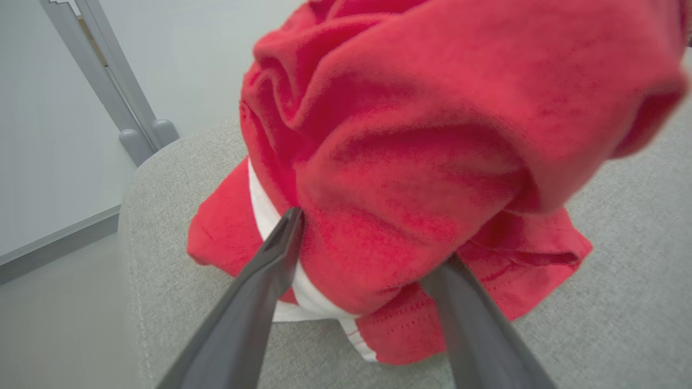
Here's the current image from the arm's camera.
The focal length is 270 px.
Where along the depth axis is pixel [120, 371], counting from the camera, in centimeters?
It's 43.0 cm away.
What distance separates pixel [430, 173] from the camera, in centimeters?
Depth: 6.7 cm.
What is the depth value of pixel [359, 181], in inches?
It's roughly 3.0 in from the lens.
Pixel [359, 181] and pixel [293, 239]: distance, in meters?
roughly 0.033 m
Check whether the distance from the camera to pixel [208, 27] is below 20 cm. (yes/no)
no
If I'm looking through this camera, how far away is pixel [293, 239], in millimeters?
91 mm or so.
